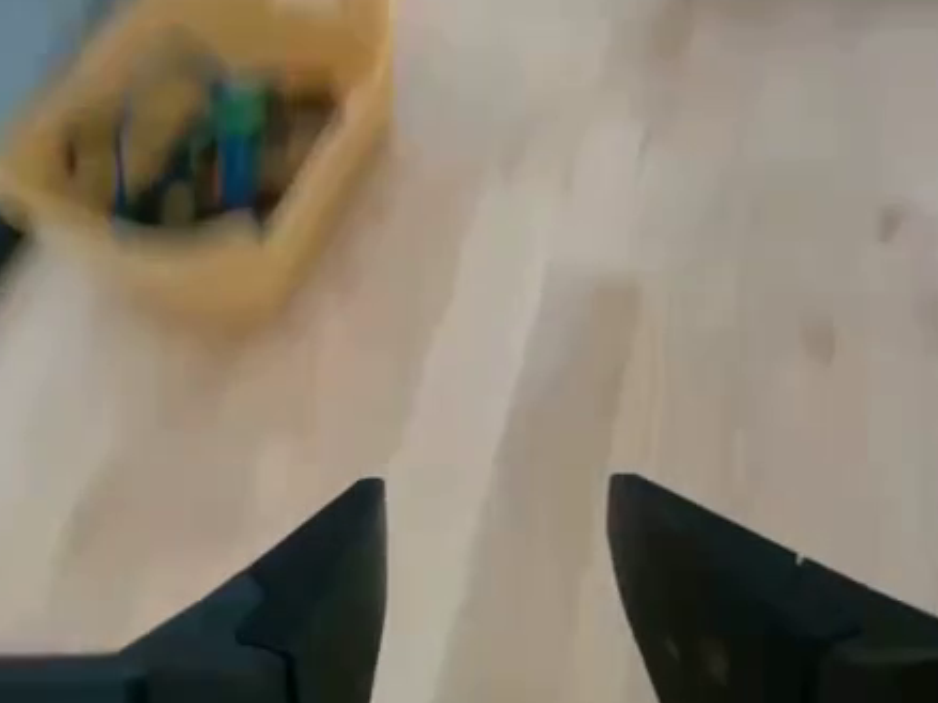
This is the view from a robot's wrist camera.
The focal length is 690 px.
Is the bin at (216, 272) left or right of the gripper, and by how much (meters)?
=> 0.105 meters left, more or less.
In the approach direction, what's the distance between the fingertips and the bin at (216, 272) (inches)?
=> 8.2 inches ahead.
